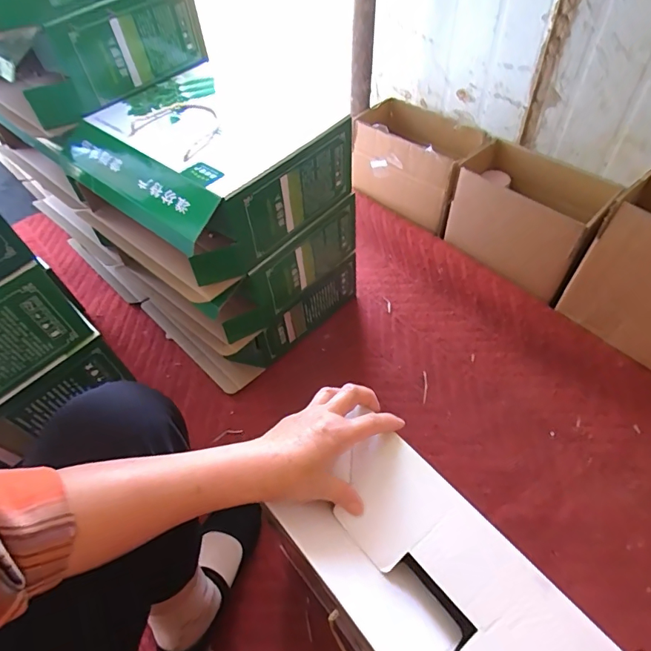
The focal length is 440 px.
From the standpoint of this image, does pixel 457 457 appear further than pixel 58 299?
Yes

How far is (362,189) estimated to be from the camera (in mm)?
1151

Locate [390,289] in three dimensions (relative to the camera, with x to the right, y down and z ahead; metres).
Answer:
(0.151, -0.084, 1.031)

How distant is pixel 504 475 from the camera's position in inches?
29.66

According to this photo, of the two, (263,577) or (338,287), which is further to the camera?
(338,287)

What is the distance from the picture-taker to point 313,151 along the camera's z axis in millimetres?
647

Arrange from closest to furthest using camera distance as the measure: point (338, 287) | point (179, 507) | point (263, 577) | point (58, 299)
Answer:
point (179, 507) < point (58, 299) < point (263, 577) < point (338, 287)

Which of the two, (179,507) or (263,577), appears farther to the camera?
(263,577)

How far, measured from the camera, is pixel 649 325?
758 millimetres

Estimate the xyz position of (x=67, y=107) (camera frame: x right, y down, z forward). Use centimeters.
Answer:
(-44.0, -37.1, 75.5)

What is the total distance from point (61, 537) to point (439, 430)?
65.0cm

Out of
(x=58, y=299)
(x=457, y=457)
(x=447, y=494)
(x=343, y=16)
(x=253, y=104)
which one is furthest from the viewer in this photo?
(x=343, y=16)

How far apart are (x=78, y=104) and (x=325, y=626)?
2.954ft

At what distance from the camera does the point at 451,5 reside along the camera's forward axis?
36.71 inches

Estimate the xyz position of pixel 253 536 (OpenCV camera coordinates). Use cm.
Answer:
(-11.5, 33.8, 71.0)

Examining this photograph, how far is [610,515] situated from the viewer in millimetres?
710

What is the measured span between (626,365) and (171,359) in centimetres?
88.9

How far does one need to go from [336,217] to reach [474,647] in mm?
638

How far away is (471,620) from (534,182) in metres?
0.842

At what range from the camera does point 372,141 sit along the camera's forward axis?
1.024m

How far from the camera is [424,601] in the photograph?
15.40 inches

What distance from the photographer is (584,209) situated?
2.874 ft

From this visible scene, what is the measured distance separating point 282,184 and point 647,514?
30.34 inches
